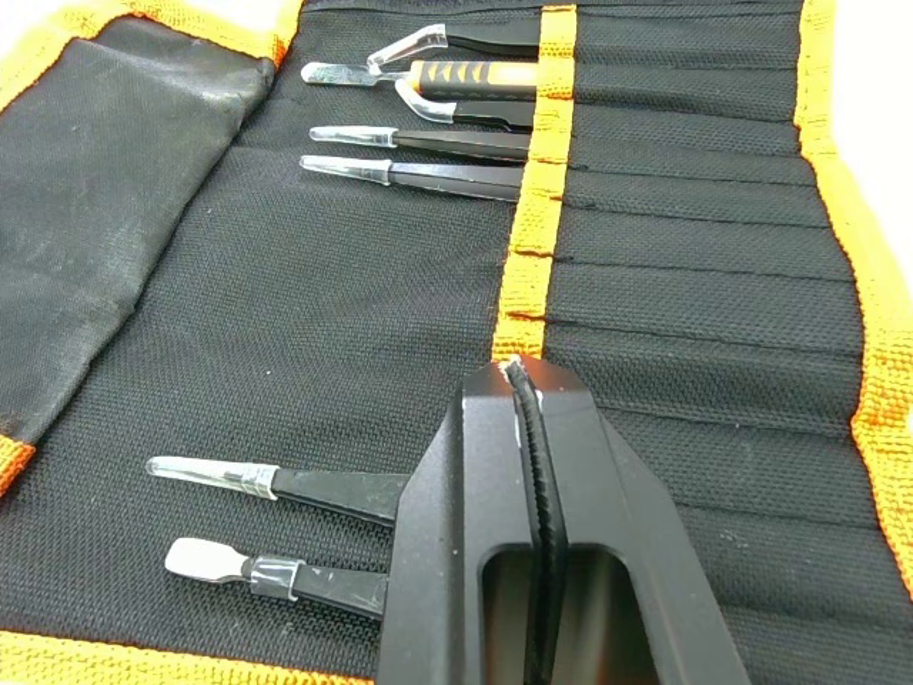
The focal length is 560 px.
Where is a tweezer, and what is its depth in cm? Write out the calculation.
Pixel: (467, 143)
Opposite edges: (310, 131), (527, 148)
Span in pixels = sqrt((527 - 310)^2 + (148 - 131)^2) = 218 px
Real span: about 6.2 cm
Distance from the camera = focal length * real span / span in pixels = 560 * 6.2 / 218 = 15.9 cm
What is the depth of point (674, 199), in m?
0.13
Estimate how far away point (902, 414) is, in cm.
9.9
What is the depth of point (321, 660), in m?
0.08
